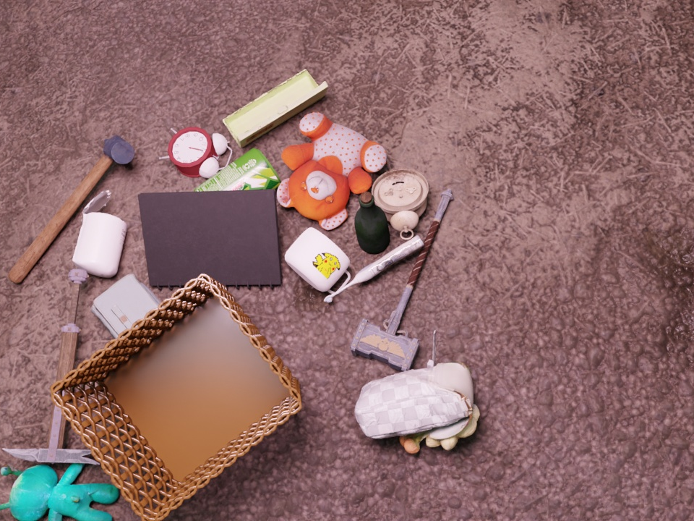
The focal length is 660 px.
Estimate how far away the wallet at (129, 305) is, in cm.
112.0
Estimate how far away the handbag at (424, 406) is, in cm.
97.4
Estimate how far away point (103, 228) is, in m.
1.123
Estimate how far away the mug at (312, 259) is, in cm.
108.4
